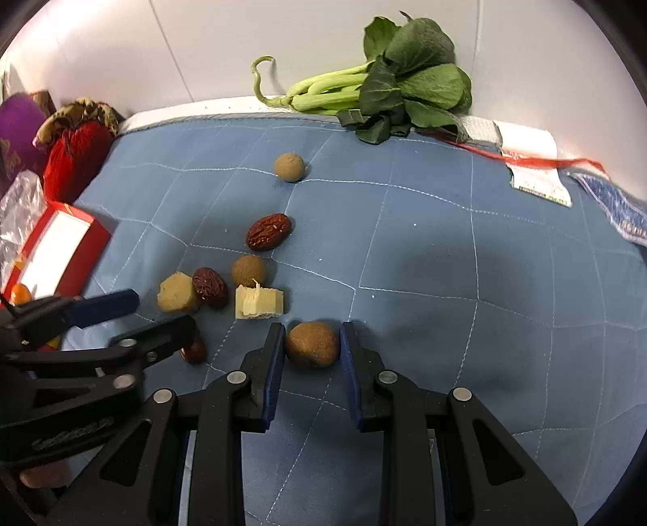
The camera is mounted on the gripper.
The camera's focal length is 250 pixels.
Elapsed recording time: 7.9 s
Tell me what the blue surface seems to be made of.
Quilted fabric
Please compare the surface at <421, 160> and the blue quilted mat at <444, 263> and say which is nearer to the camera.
The blue quilted mat at <444, 263>.
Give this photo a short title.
Gripper Among Scattered Dried Foods
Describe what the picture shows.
Black gripper jaws reach toward a round brown item on a blue quilted surface, with other small brown and yellowish pieces scattered nearby and leafy greens at the far edge.
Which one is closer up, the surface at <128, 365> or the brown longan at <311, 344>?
The surface at <128, 365>.
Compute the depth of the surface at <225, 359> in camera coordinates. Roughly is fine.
132 millimetres.
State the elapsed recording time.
The elapsed recording time is 7.9 s.
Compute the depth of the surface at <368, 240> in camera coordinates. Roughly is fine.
147 millimetres.
